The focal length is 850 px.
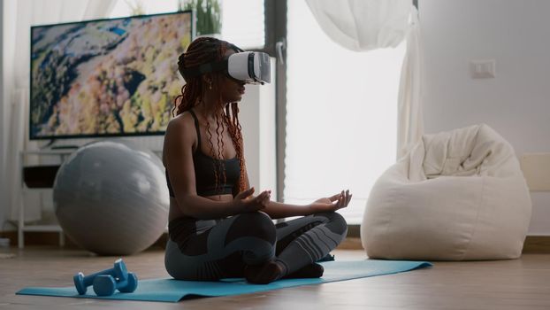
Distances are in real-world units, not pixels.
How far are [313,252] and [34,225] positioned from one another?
4.07 meters

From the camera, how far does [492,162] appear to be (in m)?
4.57

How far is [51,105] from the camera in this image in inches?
239

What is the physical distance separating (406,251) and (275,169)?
1.75 meters

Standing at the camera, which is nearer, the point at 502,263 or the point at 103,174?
the point at 502,263

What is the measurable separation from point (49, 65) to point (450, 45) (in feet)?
9.30

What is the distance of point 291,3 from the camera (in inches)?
230

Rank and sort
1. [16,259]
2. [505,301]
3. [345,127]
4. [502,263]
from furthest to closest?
[345,127]
[16,259]
[502,263]
[505,301]

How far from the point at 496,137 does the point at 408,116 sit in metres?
0.65

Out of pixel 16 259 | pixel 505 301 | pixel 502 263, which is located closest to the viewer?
pixel 505 301

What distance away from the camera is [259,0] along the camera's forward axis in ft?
19.5

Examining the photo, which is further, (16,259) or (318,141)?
(318,141)

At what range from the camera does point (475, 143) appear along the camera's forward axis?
475 centimetres

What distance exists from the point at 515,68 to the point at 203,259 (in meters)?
2.86

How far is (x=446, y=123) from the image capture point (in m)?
5.15

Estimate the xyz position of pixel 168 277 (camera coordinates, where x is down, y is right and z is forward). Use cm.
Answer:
(46, -40, 317)

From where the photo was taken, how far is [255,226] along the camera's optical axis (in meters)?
2.61

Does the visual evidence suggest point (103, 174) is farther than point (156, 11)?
No

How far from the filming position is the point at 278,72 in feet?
19.1

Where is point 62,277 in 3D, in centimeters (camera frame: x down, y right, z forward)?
(49, -86, 344)

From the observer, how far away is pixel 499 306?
2.15 meters

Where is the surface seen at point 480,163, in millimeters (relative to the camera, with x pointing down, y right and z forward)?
(46, 1120, 4648)

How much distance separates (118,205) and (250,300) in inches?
101
